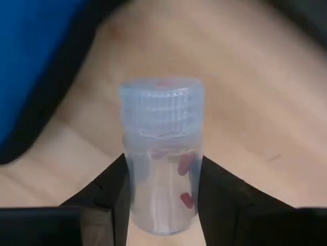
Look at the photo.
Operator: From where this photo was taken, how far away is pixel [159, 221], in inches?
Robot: ~3.6 in.
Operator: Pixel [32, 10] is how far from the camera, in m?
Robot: ~0.077 m.
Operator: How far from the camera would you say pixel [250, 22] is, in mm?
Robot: ~132 mm.
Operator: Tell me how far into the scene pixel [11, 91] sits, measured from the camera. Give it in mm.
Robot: ~82 mm.
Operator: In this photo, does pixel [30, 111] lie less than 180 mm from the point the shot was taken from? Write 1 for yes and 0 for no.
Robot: 1
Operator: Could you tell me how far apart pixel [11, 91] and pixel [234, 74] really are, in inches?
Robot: ~4.6 in.
